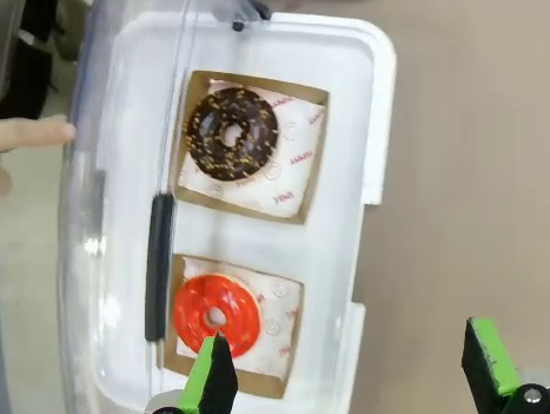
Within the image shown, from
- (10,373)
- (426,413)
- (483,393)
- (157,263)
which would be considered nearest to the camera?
(483,393)

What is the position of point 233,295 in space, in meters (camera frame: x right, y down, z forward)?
(-0.041, 0.086, 0.411)

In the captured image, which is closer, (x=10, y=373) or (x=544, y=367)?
(x=544, y=367)

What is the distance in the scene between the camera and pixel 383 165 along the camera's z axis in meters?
0.392

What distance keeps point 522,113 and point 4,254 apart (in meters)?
1.842

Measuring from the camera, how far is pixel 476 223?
1.332 feet

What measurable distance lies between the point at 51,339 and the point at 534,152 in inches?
68.75

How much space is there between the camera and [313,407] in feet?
1.387

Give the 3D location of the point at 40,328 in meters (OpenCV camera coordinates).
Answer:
(-0.972, 0.491, 1.530)

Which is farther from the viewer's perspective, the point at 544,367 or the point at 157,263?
the point at 544,367

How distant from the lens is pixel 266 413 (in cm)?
43.2

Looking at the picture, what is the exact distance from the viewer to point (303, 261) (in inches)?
16.89

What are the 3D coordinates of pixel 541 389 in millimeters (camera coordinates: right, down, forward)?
(65, 46, 85)

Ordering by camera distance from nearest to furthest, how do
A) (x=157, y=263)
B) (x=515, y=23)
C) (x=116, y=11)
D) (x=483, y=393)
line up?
(x=483, y=393) → (x=157, y=263) → (x=116, y=11) → (x=515, y=23)

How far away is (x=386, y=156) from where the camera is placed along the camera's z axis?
41.8cm

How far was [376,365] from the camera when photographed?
1.412ft

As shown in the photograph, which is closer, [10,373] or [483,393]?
[483,393]

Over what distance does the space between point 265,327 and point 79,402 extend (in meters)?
0.208

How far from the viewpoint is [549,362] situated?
15.62 inches

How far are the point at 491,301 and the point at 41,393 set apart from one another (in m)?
1.851

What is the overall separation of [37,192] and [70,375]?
140.1 cm

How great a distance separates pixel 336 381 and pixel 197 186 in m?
0.248

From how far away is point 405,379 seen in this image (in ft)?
1.397
